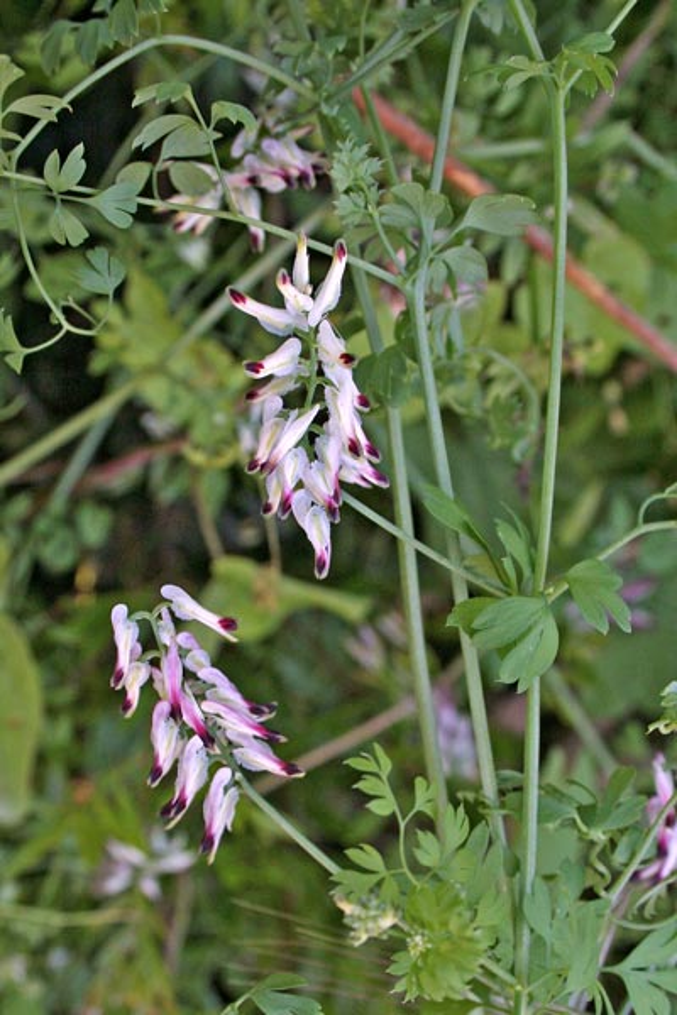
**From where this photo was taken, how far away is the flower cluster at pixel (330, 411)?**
~20.2 cm

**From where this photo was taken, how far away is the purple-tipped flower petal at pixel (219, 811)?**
~21.5 cm

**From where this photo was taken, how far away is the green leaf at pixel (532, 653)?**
~20.7 cm

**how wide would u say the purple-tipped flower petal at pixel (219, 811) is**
~0.4 cm

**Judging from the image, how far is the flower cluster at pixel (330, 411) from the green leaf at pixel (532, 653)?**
~3.6 cm

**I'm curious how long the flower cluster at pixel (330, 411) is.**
~3.7 cm

